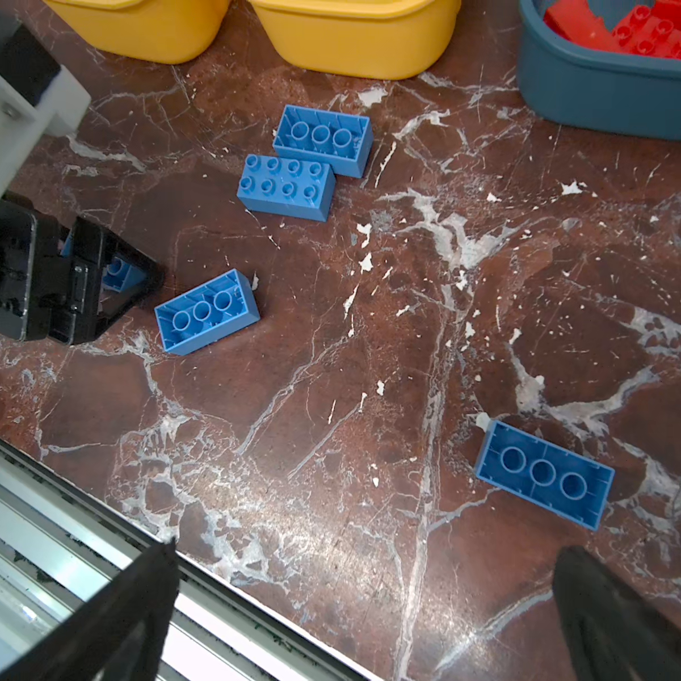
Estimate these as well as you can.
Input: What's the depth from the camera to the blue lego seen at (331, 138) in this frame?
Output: Roughly 269 mm from the viewpoint.
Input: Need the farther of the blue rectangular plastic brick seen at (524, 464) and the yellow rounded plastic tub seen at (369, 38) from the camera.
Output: The farther one is the yellow rounded plastic tub.
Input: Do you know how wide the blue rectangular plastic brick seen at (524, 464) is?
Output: The blue rectangular plastic brick seen at (524, 464): about 32 mm.
